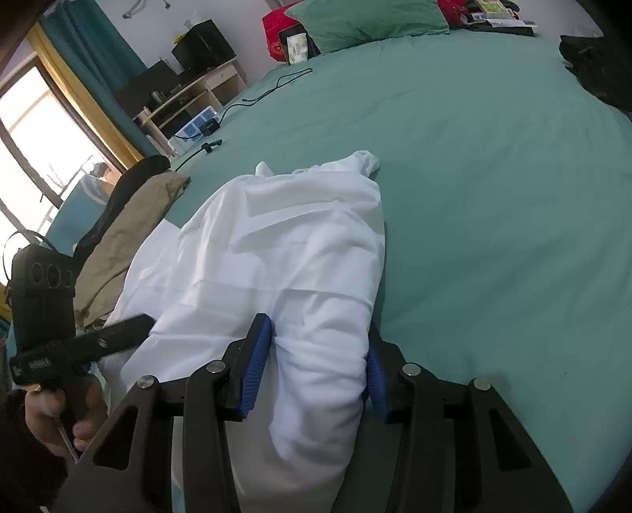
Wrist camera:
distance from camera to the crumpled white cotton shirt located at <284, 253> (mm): 124
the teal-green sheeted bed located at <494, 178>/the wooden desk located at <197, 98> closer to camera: teal-green sheeted bed
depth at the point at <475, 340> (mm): 85
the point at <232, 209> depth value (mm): 141
